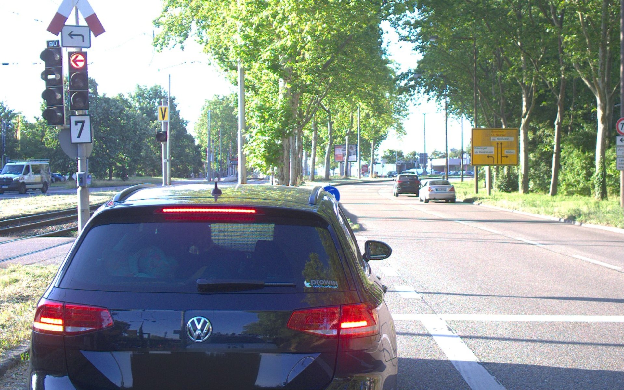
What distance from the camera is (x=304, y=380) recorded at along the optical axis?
4.74 metres

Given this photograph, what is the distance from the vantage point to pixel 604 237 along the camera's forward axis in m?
28.7

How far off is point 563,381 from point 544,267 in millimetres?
10752

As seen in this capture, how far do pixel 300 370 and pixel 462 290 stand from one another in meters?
10.2

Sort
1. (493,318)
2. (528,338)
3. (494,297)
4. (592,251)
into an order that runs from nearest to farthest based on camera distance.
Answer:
(528,338) → (493,318) → (494,297) → (592,251)

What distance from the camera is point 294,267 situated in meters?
4.92

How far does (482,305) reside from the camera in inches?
516

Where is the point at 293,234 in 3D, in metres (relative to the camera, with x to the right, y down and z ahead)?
(-0.07, 0.19, 4.97)

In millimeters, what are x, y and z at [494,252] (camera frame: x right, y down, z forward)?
(3695, 1224, 22243)

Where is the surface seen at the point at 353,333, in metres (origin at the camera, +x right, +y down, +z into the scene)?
(0.19, 0.61, 4.84)

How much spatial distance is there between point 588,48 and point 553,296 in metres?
39.1

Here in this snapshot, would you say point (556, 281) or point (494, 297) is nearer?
point (494, 297)

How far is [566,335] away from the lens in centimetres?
1073

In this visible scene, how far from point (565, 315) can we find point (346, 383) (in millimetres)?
7945

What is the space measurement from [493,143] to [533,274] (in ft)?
166

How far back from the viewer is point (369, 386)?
484cm

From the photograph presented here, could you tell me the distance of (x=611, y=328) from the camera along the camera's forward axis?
1130 centimetres

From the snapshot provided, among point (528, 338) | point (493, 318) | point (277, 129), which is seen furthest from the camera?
point (277, 129)

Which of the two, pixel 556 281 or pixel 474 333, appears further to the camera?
pixel 556 281

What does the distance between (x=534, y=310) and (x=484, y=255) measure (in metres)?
8.63

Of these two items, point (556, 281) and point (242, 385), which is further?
point (556, 281)

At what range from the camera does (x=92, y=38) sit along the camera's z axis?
15.4 metres

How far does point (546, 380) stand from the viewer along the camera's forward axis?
8.38 metres
